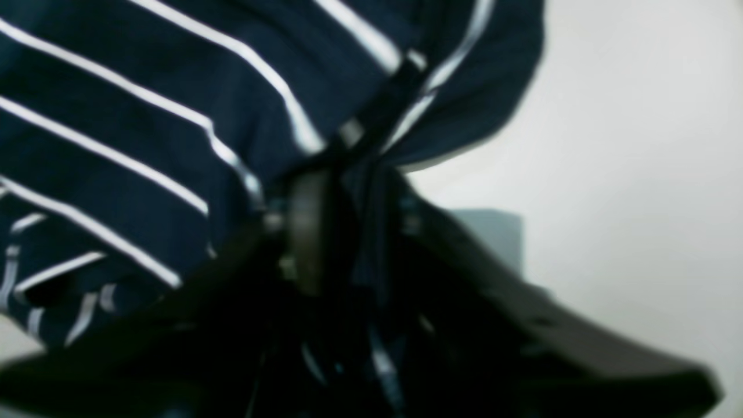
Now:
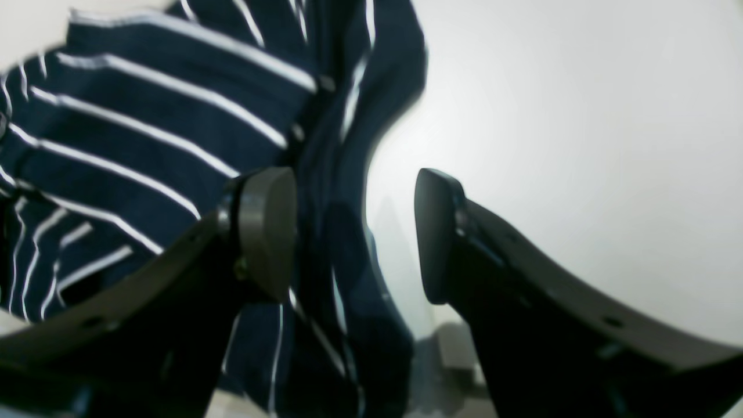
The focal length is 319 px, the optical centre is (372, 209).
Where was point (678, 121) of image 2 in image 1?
out of view
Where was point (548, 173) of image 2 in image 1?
[652, 232]
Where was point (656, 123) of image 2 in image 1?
out of view
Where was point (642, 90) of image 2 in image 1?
out of view
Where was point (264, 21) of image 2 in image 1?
out of view
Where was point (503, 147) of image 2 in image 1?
[603, 189]
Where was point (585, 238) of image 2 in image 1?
[675, 316]
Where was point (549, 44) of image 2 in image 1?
[699, 59]
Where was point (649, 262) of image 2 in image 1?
[739, 353]
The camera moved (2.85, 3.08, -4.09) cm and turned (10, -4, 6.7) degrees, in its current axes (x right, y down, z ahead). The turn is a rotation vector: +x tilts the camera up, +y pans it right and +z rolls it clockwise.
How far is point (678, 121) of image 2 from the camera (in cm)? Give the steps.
In image 1: out of view, so can't triangulate
Depth ≈ 13.1 cm
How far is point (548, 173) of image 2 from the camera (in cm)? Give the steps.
In image 1: (652, 232)
Lens distortion: small
Corrected for the turn = (652, 232) rotated by (-10, 4, -6.7) degrees = (705, 255)
Disparity in x = 705 − 548 = 157 px
Pixels from centre = 705 − 372 = 333 px
Depth = (focal length × move right − pixels from centre × move ahead) / disparity = (319 × 2.85 − 333 × (-4.09)) / 157 = (909.15 − (-1361.97)) / 157 = 2271.12 / 157 = 14.5 cm
